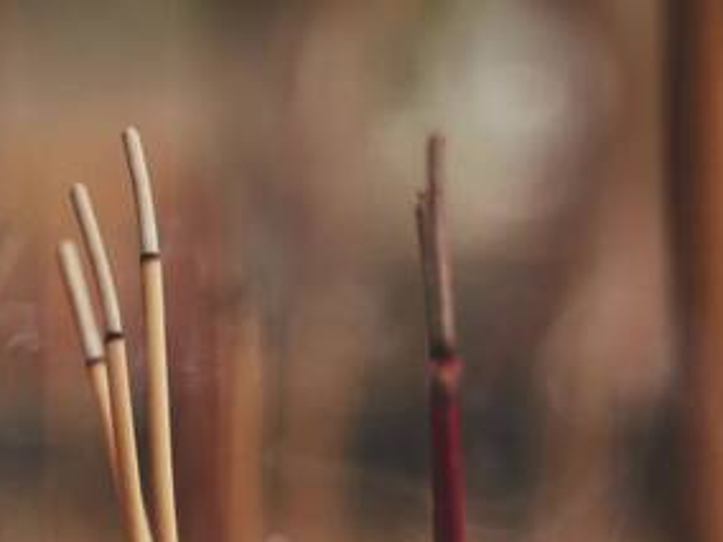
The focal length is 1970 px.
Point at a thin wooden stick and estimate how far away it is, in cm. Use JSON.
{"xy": [123, 382], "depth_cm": 29.7}
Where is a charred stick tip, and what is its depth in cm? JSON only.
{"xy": [141, 192], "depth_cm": 29.3}
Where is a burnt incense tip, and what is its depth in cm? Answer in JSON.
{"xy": [436, 250], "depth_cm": 27.7}
